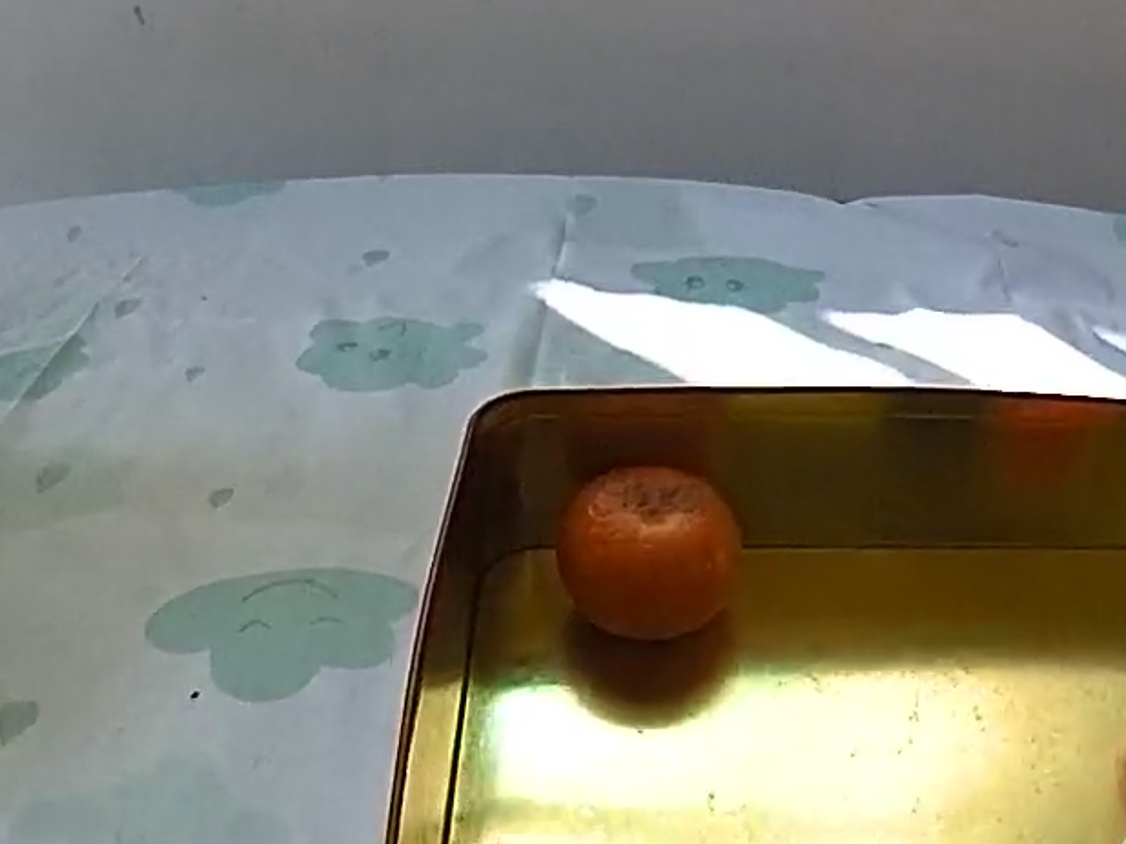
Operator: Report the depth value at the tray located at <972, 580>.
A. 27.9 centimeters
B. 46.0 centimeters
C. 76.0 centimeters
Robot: A
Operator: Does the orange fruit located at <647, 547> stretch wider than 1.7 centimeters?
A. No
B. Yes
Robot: B
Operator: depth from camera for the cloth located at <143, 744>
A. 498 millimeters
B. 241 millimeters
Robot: B
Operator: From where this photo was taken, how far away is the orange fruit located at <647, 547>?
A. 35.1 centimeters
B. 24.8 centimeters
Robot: B
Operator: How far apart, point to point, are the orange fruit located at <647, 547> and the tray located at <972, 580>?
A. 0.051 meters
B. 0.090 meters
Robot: B
